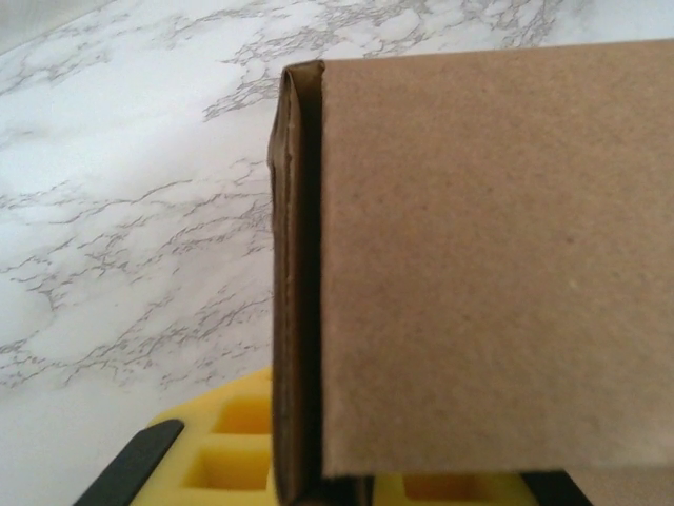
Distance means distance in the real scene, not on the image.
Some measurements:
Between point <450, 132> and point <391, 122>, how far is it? 0.7cm.
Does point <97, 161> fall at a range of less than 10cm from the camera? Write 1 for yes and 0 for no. 0
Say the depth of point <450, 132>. 4.9cm.
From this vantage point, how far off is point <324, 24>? 30.9cm.
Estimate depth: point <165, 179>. 25.1cm.
